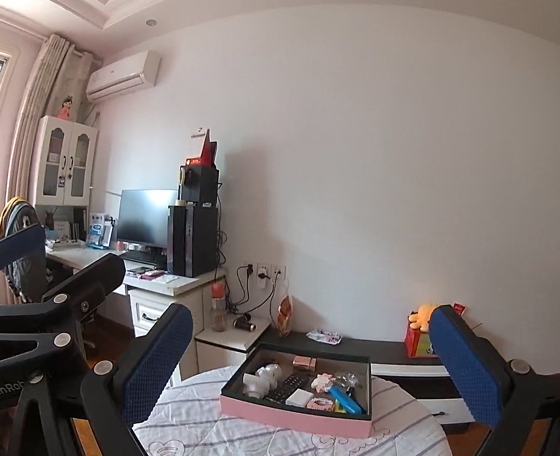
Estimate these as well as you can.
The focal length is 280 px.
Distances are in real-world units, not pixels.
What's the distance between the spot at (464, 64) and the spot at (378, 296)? Going straight from the spot at (464, 64) to the spot at (378, 296) covers 1.54 m.
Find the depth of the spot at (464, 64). Seen from the camera, the spot at (464, 64) lies at a depth of 1.28 m.
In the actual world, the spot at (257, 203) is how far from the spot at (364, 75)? Straight-line distance, the spot at (257, 203) to the spot at (364, 75): 1.01 m.
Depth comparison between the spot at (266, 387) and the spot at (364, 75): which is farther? Ranking the spot at (266, 387) and the spot at (364, 75) by depth, the farther comes out as the spot at (364, 75).
